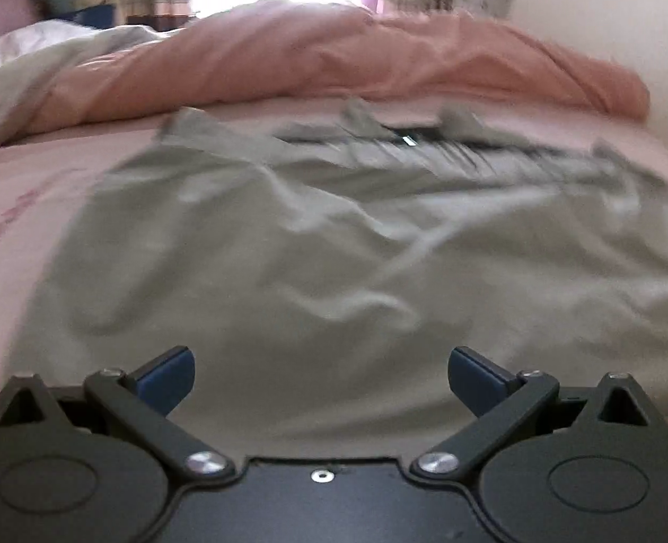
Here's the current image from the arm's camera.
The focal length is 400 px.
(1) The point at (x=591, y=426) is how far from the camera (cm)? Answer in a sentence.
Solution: I'd estimate 6.4 cm.
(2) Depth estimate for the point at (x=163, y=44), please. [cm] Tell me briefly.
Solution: About 53.0 cm.
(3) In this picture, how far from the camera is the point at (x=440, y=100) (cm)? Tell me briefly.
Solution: Around 64.9 cm.
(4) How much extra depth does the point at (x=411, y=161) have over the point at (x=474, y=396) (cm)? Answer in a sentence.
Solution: It's 22.0 cm farther away.
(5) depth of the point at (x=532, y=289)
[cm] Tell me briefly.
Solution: Looks like 23.5 cm.
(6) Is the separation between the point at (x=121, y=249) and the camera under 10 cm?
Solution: No
